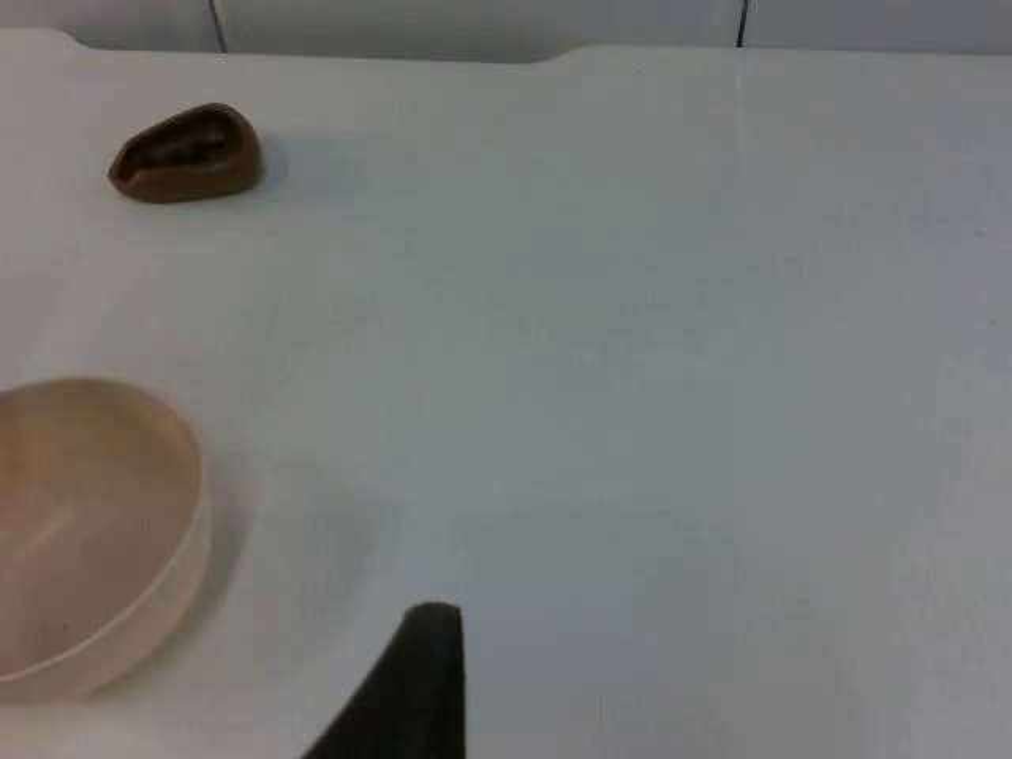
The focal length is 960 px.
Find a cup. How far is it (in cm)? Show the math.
Pixel: (185, 154)
Endpoints: (108, 171), (259, 141)
Size in pixels = √((259 − 108)² + (171 − 141)²) = 154 px
Physical size ≈ 9.5 cm
Depth = focal length × physical size / size in pixels = 960 × 9.5 / 154 = 59.2 cm
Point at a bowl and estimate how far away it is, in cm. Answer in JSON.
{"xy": [89, 530], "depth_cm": 45.9}
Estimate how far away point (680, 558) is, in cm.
44.0
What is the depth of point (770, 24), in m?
0.708
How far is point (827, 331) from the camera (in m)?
0.531
